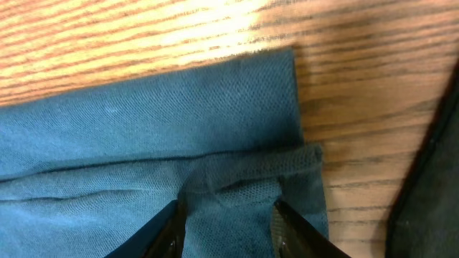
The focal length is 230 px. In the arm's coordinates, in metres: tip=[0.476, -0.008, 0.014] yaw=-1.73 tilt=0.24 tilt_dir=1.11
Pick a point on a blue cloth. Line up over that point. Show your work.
Blue cloth: at (191, 131)
Going straight down, the gripper lands at: (229, 205)
Error right in the picture ≈ -0.018 m
Error up in the picture ≈ 0.031 m
Picture right, in the arm's axes = (cos(yaw), sin(yaw)) = (cos(-1.73), sin(-1.73)) = (-0.159, -0.987)
Picture up, in the arm's axes = (-sin(yaw), cos(yaw)) = (0.987, -0.159)
Move = error right × picture right + error up × picture up = -0.018 × (-0.159, -0.987) + 0.031 × (0.987, -0.159) = (0.033, 0.013) m
Goal = tip + move = (0.476, -0.008) + (0.033, 0.013) = (0.509, 0.005) m
Distance to move = √(0.033² + 0.013²) = 0.035 m
Lined up already (within 0.02 m)? 0.035 ≥ 0.02, so no
